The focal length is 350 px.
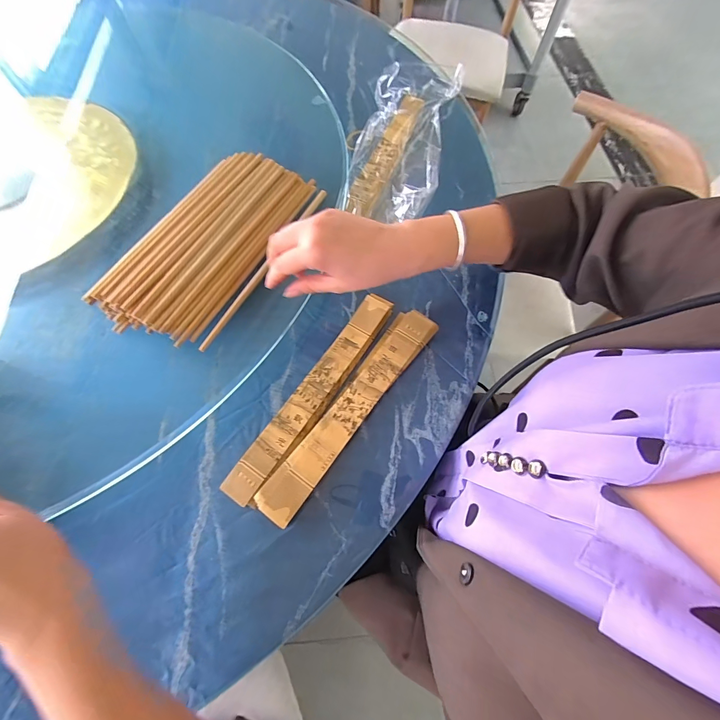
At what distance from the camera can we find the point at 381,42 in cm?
67.1

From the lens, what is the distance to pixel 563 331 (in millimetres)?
766

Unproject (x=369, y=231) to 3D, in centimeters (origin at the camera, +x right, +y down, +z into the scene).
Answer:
(0.8, -11.3, 30.5)

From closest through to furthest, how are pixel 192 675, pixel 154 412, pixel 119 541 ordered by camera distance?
pixel 192 675 < pixel 119 541 < pixel 154 412

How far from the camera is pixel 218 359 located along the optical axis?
1.321 ft

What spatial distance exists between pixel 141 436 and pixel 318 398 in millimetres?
190

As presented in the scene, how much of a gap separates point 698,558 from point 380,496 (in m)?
0.245

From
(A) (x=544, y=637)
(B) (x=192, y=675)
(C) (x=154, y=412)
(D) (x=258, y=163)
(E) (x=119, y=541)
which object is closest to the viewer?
(A) (x=544, y=637)

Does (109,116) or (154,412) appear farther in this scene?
(109,116)

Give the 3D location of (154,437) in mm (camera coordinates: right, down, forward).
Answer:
(-218, 82, 366)

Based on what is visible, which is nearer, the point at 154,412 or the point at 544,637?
the point at 544,637

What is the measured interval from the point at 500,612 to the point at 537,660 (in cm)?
2.5

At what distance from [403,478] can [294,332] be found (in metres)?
0.208

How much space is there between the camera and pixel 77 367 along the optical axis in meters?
0.389

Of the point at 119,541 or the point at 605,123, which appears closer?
the point at 119,541

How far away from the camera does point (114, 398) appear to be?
38.2 centimetres

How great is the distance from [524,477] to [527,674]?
4.18 inches

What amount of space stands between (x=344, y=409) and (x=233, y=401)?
0.127m

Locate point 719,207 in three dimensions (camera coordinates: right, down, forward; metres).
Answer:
(0.267, -0.113, 0.257)

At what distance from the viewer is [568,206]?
334 mm

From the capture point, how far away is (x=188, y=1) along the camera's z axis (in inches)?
27.16

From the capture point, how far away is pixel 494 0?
69.83 inches

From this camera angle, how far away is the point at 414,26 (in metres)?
1.311
